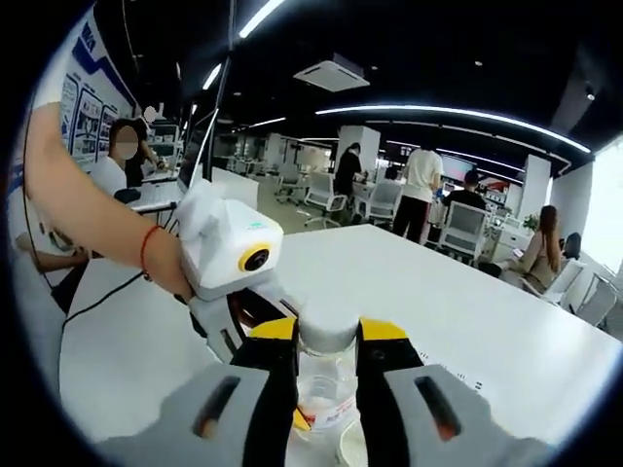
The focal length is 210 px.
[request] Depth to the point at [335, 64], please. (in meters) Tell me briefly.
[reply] Somewhere near 2.25m.
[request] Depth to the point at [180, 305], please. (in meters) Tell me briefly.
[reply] Somewhere near 0.30m.
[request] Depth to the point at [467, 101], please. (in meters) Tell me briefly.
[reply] Somewhere near 2.48m.
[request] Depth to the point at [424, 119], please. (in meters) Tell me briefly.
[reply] Somewhere near 4.30m.
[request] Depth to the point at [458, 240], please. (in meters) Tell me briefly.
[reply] Somewhere near 1.95m.
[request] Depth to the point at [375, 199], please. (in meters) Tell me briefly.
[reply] Somewhere near 2.78m.
